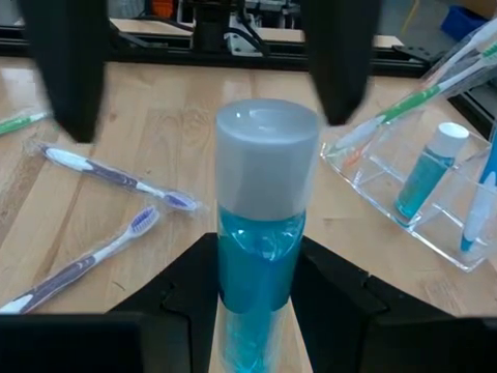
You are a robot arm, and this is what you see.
<question>Estimate the white cap at (x=266, y=128)'s real width, not how big it looks in the image. Report lengths in cm.</question>
<answer>2.1 centimeters.</answer>
<question>Find the distance between the white cap at (x=266, y=128) and the camera. Report lengths in cm.</question>
<answer>6.8 centimeters.</answer>
